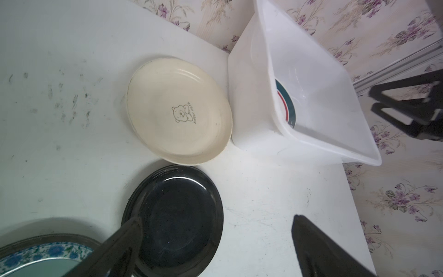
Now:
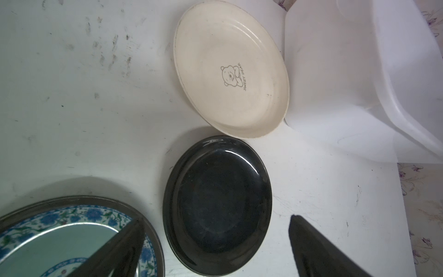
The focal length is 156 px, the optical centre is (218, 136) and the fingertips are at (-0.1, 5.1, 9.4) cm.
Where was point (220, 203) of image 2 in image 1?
[176, 223]
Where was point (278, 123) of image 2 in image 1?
[224, 147]
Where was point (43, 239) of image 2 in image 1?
out of view
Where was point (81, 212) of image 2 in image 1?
[44, 250]
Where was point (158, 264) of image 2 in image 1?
out of view
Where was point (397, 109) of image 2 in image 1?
[288, 133]
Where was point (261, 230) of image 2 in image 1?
[213, 241]
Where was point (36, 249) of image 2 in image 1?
out of view
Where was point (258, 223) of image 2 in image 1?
[210, 236]
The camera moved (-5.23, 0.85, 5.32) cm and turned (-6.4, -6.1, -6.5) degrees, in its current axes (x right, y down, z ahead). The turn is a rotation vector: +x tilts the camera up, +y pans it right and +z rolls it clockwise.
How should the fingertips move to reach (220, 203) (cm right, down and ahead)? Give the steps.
In image 1: (176, 223)
Lens distortion: small
Corrected for the turn = (176, 223) rotated by (6.4, 6.1, 6.5) degrees = (187, 196)
Disparity in x = 187 - 220 = -33 px
Pixels from centre = 187 - 218 = -31 px
Depth = (focal length · move right - pixels from centre · move ahead) / disparity = (156 · (-5.23) - (-31) · 5.32) / (-33) = (-815.88 - (-164.92)) / (-33) = -650.96 / (-33) = 19.7 cm
Right of the camera ≈ 0.2 cm
Down from the camera ≈ 7.9 cm
From the fingertips = (right, down, depth) - fingertips = (0.2, 7.9, 19.7) - (-0.1, 5.1, 9.4) = (0.3, 2.8, 10.3) cm
Between the fingers? no
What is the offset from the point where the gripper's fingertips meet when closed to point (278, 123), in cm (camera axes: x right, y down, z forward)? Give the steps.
In image 1: (224, 147)
Lens distortion: small
Corrected for the turn = (224, 147) rotated by (6.4, 6.1, 6.5) degrees = (240, 131)
Disparity in x = 240 - 278 = -38 px
Pixels from centre = 240 - 218 = 22 px
Depth = (focal length · move right - pixels from centre · move ahead) / disparity = (156 · (-5.23) - 22 · 5.32) / (-38) = (-815.88 - 117.04) / (-38) = -932.92 / (-38) = 24.6 cm
Right of the camera ≈ 9.5 cm
Down from the camera ≈ -1.9 cm
From the fingertips = (right, down, depth) - fingertips = (9.5, -1.9, 24.6) - (-0.1, 5.1, 9.4) = (9.6, -7.0, 15.2) cm
Between the fingers? no
